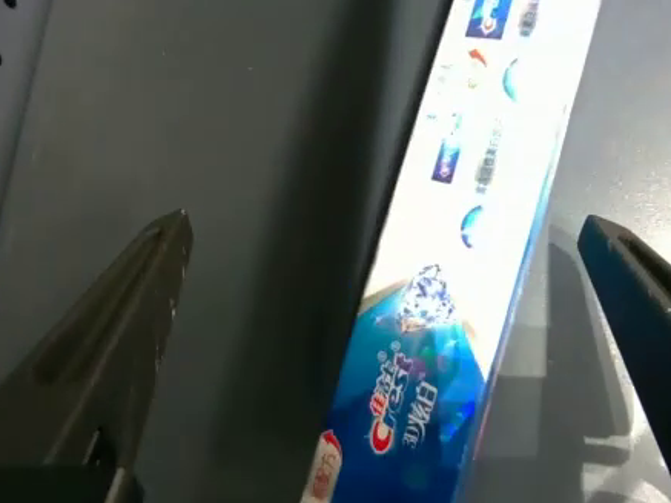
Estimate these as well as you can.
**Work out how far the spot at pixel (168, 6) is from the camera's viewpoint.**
about 7.7 in

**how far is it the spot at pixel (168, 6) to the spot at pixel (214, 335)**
about 5.0 in

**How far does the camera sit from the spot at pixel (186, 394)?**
about 6.6 in

